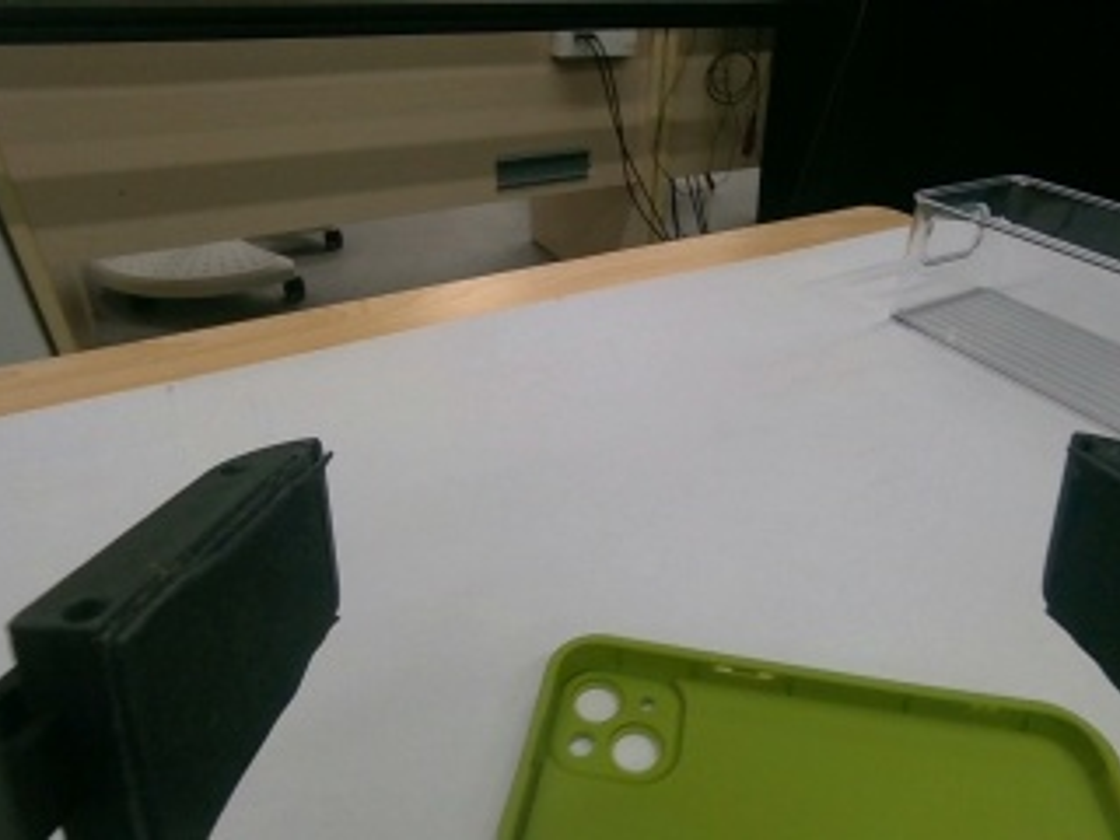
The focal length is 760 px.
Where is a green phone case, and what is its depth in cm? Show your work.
Pixel: (687, 743)
Edge pixels: (530, 738), (1100, 738)
Size in the image = 1100 - 530 = 570 px
Physical size: about 15.3 cm
Depth = focal length * physical size / size in the image = 760 * 15.3 / 570 = 20.4 cm
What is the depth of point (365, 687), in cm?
21.7
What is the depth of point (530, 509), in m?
0.29
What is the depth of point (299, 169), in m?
1.31
